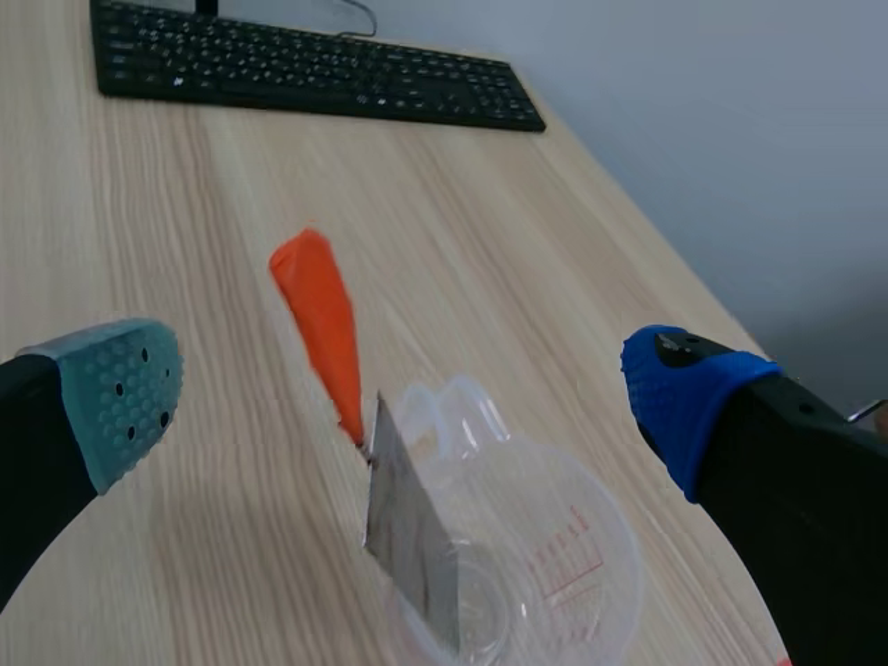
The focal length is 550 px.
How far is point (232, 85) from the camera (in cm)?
43.1
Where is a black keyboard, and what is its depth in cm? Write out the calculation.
Pixel: (305, 68)
Opposite edges: (92, 45), (519, 81)
Size in pixels = √((519 - 92)² + (81 - 45)²) = 429 px
Physical size ≈ 41.0 cm
Distance from the camera = focal length × physical size / size in pixels = 550 × 41.0 / 429 = 52.6 cm
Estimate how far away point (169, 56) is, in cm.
42.4
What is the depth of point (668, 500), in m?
0.335
